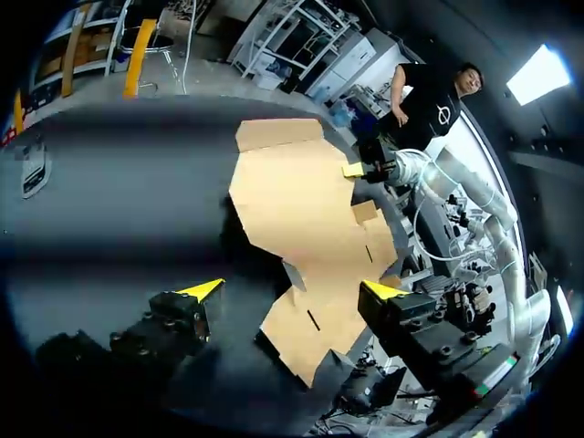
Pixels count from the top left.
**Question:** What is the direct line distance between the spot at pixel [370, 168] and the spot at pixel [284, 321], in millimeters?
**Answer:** That's roughly 326 millimeters.

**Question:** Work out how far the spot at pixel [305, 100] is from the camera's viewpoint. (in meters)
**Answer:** That's 3.353 meters.

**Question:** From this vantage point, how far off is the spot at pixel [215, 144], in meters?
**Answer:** Roughly 0.327 meters from the viewpoint.

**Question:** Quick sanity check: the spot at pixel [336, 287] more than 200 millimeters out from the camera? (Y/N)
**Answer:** Y

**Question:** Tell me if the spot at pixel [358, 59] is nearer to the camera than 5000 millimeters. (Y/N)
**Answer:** Y

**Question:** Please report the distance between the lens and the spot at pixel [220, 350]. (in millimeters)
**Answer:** It's roughly 168 millimeters from the lens.

